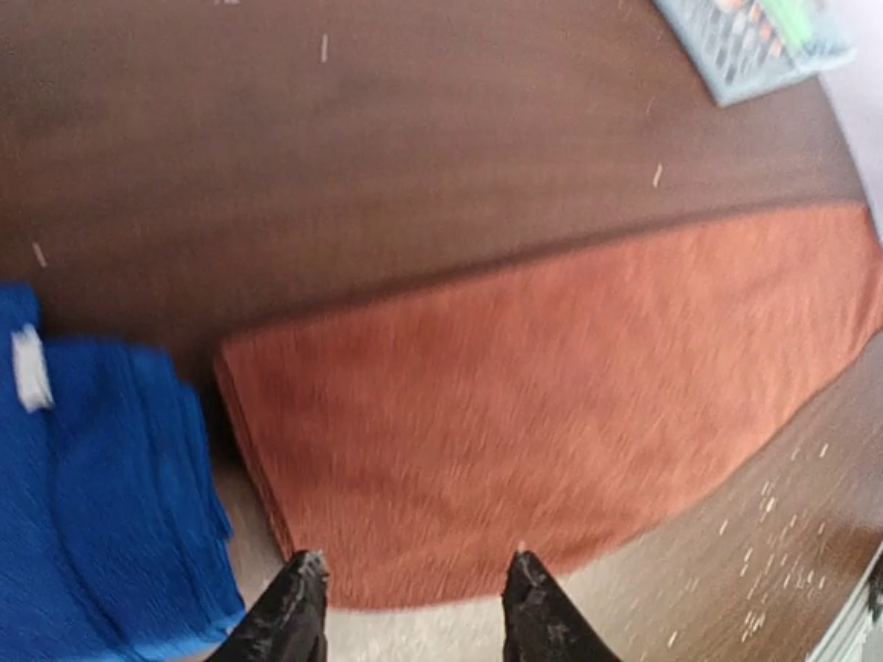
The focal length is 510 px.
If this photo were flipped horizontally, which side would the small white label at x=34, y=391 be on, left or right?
Right

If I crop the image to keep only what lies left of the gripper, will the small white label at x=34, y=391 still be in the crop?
Yes

